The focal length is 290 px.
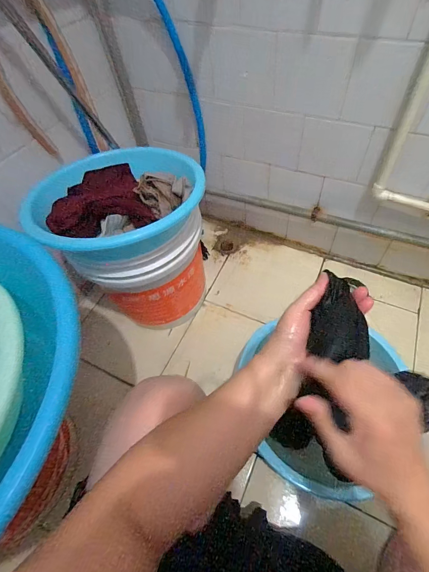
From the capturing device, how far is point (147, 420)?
35.7 cm

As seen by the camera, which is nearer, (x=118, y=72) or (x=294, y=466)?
(x=294, y=466)

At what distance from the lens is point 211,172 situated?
85.8cm

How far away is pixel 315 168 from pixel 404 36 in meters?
0.31

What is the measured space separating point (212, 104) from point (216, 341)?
0.64m

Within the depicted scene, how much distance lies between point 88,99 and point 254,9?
41.0cm

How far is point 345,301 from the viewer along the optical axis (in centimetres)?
33.0

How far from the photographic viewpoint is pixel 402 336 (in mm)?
789

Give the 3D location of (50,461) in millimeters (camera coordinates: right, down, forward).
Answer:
(-319, 339, 639)

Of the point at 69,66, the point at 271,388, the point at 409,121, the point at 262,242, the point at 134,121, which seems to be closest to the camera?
the point at 271,388

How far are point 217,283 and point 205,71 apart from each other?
57.8cm

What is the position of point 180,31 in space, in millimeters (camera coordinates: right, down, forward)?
(-70, -537, 561)

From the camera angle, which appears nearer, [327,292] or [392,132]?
[327,292]

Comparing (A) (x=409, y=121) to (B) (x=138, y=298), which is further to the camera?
(B) (x=138, y=298)

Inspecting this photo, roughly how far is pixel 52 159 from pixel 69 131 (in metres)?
0.08

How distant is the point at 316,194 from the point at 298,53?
1.128 ft

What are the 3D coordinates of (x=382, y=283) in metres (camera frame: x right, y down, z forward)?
(0.524, -0.011, 0.859)

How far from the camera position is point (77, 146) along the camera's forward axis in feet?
2.41

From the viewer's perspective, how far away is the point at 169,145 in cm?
83.2

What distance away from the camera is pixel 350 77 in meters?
0.50

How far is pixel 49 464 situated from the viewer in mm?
638

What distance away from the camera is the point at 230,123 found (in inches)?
27.69

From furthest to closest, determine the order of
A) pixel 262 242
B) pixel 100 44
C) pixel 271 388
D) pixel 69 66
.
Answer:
pixel 262 242, pixel 100 44, pixel 69 66, pixel 271 388
